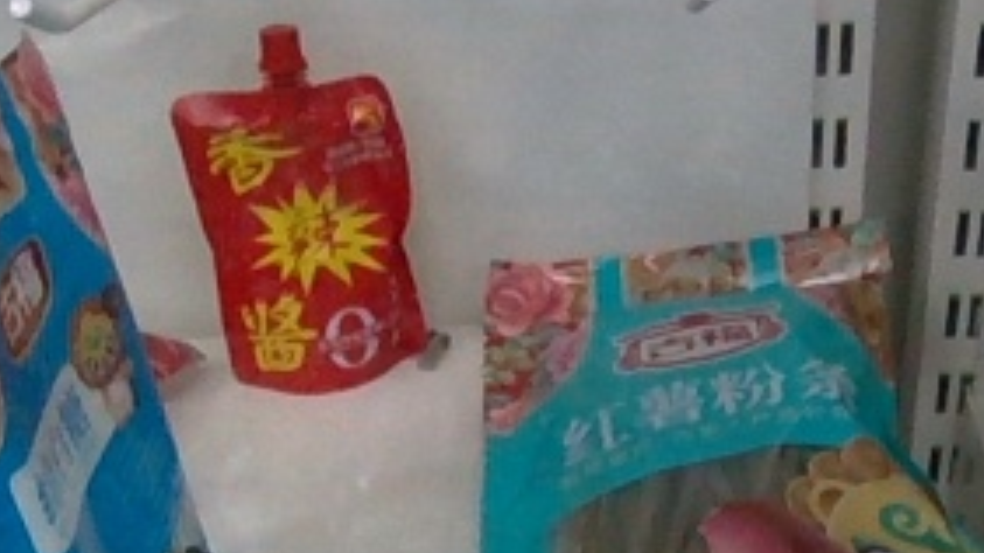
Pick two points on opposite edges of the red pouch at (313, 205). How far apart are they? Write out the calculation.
Physical span ~ 9.1 cm
Endpoints: (209, 230), (407, 183)
Apparent span = sqrt((407 - 209)**2 + (230 - 183)**2) = 204 px
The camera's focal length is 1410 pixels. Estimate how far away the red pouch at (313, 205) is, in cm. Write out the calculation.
Depth = focal length * physical span / apparent span = 1410 * 9.1 / 204 = 62.9 cm
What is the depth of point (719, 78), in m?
0.680
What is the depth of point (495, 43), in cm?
65.9
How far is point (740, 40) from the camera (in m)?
0.670
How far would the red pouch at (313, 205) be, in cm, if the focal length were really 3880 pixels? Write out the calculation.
Depth = focal length * physical span / apparent span = 3880 * 9.1 / 204 = 173.1 cm
